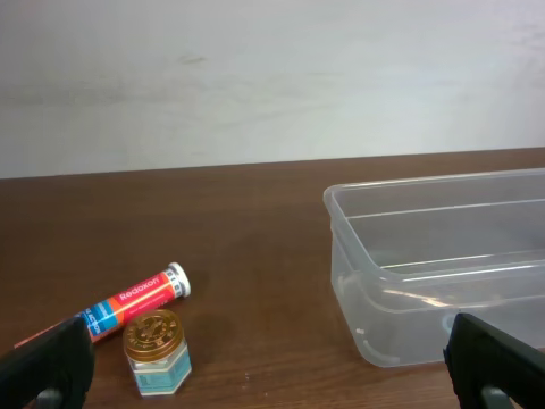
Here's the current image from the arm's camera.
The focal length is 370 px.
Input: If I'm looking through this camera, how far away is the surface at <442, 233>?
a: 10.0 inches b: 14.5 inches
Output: b
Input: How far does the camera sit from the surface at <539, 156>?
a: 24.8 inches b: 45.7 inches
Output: a
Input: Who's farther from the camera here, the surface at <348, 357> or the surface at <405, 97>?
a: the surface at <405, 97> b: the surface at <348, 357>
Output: a
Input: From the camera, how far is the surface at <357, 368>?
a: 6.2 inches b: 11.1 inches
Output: b
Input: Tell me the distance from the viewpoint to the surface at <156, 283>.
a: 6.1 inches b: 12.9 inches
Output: b
